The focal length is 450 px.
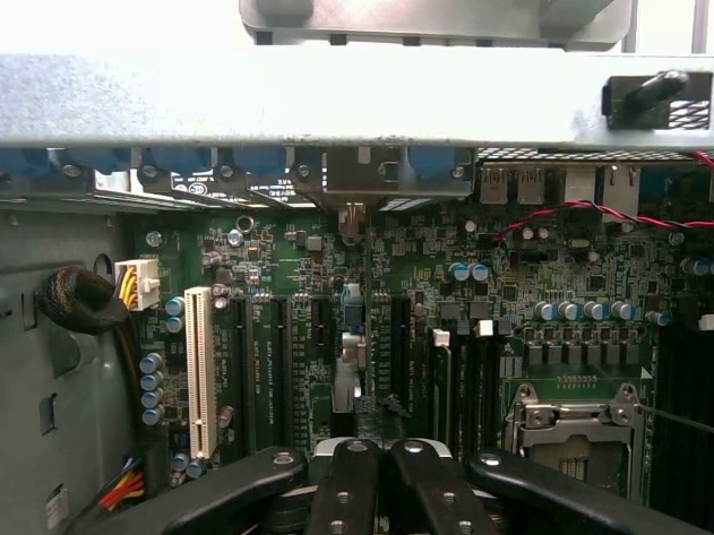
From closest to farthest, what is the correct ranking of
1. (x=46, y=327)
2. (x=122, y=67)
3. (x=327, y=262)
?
(x=122, y=67)
(x=46, y=327)
(x=327, y=262)

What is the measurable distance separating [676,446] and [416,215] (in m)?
0.190

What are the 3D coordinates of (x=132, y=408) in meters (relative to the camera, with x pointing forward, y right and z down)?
(0.230, -0.117, 0.074)

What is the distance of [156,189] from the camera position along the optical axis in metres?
0.121

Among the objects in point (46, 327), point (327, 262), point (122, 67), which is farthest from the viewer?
point (327, 262)

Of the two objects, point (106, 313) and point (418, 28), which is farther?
point (418, 28)

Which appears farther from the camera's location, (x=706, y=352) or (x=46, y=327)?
(x=706, y=352)

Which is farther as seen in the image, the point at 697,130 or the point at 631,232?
the point at 631,232

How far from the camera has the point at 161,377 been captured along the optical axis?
0.230m

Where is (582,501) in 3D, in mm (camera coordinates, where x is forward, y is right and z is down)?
(83, 43, 44)

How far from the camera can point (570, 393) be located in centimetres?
23.7

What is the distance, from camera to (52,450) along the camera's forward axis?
17.5 cm

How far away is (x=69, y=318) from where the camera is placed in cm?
16.6

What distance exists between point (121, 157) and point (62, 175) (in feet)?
0.069

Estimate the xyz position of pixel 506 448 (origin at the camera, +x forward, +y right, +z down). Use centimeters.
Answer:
(23.6, 8.0, 9.7)

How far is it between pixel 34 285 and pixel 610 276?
26.3cm

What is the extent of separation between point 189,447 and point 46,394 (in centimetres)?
8.3

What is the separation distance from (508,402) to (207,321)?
0.162 metres

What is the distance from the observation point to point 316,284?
230mm

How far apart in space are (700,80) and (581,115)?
0.073 ft

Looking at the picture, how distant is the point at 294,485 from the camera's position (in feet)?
0.309

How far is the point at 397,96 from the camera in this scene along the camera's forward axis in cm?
7.7

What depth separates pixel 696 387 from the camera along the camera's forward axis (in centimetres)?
23.7
